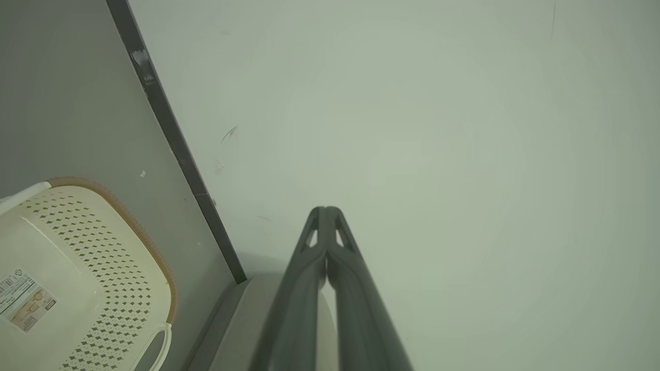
### What's the camera's distance to the point at (445, 123)?
0.519 m

### How far is the point at (340, 38) from where the picture was taken?
0.472 m

### How far is the point at (227, 307) from where the picture was taken?
0.679 m

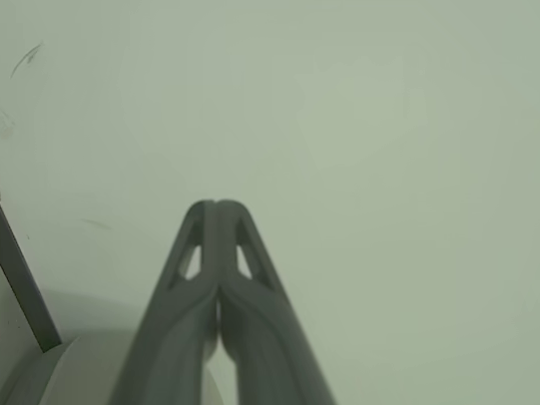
### What's the camera's distance to the point at (536, 115)?
0.564 m

### How far is the point at (520, 286) from where the picture was taken?
0.703 m

### How far is the point at (243, 167) from where the picture was taken?
0.625 m

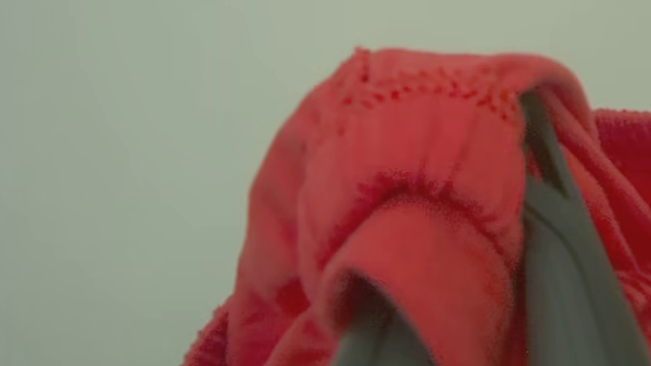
### What's the camera's distance to the point at (160, 51)?
0.434 m

### How far is the point at (21, 94) from where the picture was taken?
0.439 m

### How far is the point at (67, 255) from where the picture was taken?
0.495 m

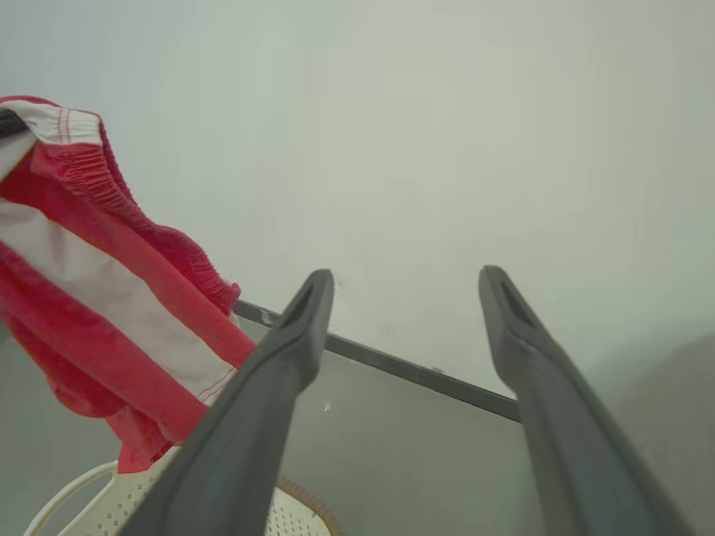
### What's the camera's distance to the point at (628, 193)?
0.345 m

### How far is the point at (383, 22) from where the picture was taken?
0.388 m

### How far is the point at (14, 213) from where the picture was taken?
0.195 m

